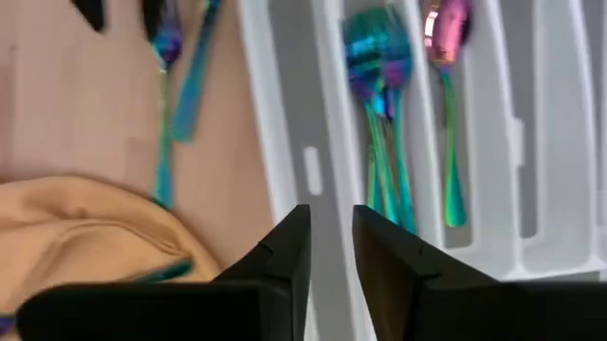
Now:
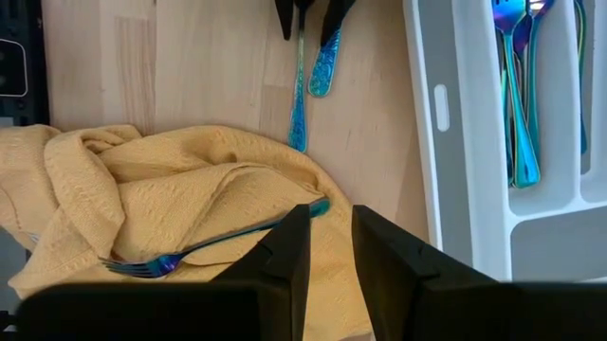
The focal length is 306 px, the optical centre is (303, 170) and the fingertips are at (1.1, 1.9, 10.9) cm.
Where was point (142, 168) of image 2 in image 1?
out of view
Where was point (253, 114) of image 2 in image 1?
[118, 166]
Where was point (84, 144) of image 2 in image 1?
out of view
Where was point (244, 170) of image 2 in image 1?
[86, 229]
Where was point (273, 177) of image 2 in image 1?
[124, 236]
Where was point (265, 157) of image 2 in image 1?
[120, 214]
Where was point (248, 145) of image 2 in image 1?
[103, 200]
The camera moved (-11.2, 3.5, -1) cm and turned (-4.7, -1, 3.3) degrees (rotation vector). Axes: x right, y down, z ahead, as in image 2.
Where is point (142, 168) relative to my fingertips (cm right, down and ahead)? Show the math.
Match in image 1: out of view, so can't triangulate
Depth by eye ≈ 25.4 cm
Right of the camera = (x - centre x) * depth / focal length = (142 - 303) * 25.4 / 306 = -13.4 cm
Down from the camera = (y - centre y) * depth / focal length = (168 - 170) * 25.4 / 306 = -0.2 cm
From the fingertips = (right, down, depth) - fingertips = (-13.4, -0.2, 25.4) - (1.1, 1.9, 10.9) = (-14.5, -2.1, 14.5) cm
Would the fingertips close on that exact spot? no
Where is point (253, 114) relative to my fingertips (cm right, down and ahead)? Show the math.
Match in image 1: (118, 166)
Lens distortion: small
Without the rotation = (118, 166) rotated by (4.7, 1, -3.3) degrees = (124, 151)
Shift in x = 124 - 253 = -129 px
Pixels from centre = 124 - 303 = -179 px
Depth = (focal length * move right - pixels from centre * move ahead) / shift = (306 * (-11.2) - (-179) * (-1)) / (-129) = (-3427.2 - 179) / (-129) = -3606.2 / (-129) = 28.0 cm
Right of the camera = (x - centre x) * depth / focal length = (253 - 303) * 28.0 / 306 = -4.6 cm
Down from the camera = (y - centre y) * depth / focal length = (114 - 170) * 28.0 / 306 = -5.1 cm
From the fingertips = (right, down, depth) - fingertips = (-4.6, -5.1, 28.0) - (1.1, 1.9, 10.9) = (-5.7, -7.0, 17.1) cm
Would the fingertips close on that exact spot? no
